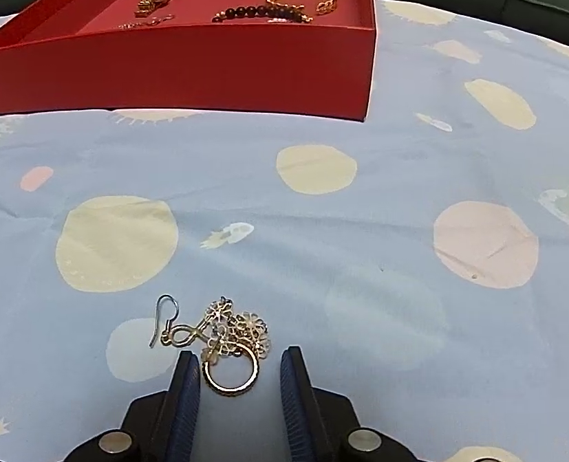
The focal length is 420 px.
How far does the camera sit from the flower drop earring in millimetres? Roughly is fine. Answer in JSON.
Answer:
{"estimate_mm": 131}
Could you tell me how far apart point column 87, row 276 and point column 323, row 31 really are in millimetres? Roughly is fine. Answer in JSON.
Answer:
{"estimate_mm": 138}
At which pixel can you see a red box, and how far away, in millimetres? Answer in JSON.
Answer:
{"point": [168, 78], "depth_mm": 195}
What's the straight distance from point column 80, row 323 over to point column 60, row 146 in millimetres? Roughly is fine. Answer in JSON.
Answer:
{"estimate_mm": 111}
